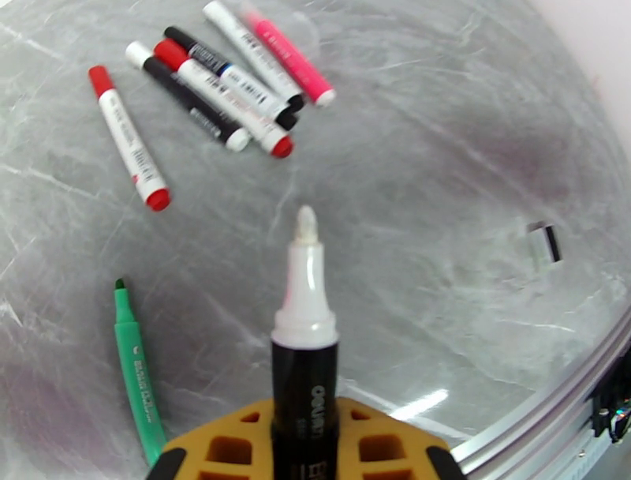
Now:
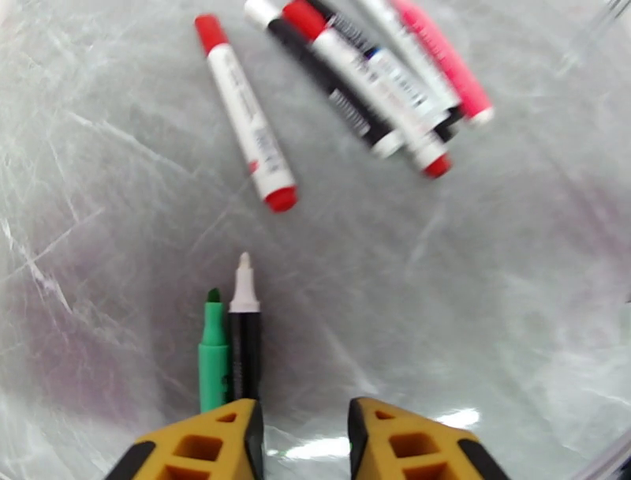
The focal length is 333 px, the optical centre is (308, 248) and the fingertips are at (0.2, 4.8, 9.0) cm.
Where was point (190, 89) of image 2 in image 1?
[89, 130]
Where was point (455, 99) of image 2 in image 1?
[296, 90]
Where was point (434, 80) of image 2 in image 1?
[276, 79]
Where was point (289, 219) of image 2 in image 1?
[168, 215]
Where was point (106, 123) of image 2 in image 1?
[30, 169]
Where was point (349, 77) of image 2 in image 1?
[204, 94]
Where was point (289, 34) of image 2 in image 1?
[158, 69]
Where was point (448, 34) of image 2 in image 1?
[298, 35]
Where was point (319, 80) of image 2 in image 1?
[182, 102]
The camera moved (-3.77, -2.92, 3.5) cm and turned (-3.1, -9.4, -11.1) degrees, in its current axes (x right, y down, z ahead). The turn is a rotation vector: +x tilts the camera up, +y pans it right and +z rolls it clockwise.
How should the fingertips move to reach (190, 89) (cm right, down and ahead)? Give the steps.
In image 1: (89, 130)
Lens distortion: small
With the camera's turn undone = (89, 130) rotated by (3.1, 9.4, 11.1) degrees = (182, 87)
Disparity in x = 182 - 190 = -8 px, too small to triangulate
Depth: about 17.1 cm
Right of the camera: about -7.0 cm
Down from the camera: about -9.5 cm
Offset = (right, down, depth) - fingertips = (-7.0, -9.5, 17.1) - (0.2, 4.8, 9.0) = (-7.2, -14.3, 8.1) cm
Between the fingers? no
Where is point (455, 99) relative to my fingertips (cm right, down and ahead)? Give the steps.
In image 1: (296, 90)
Lens distortion: too large to triangulate
Depth: about 15.9 cm
Right of the camera: about 8.3 cm
Down from the camera: about -8.4 cm
Offset = (right, down, depth) - fingertips = (8.3, -8.4, 15.9) - (0.2, 4.8, 9.0) = (8.1, -13.2, 6.9) cm
Between the fingers? no
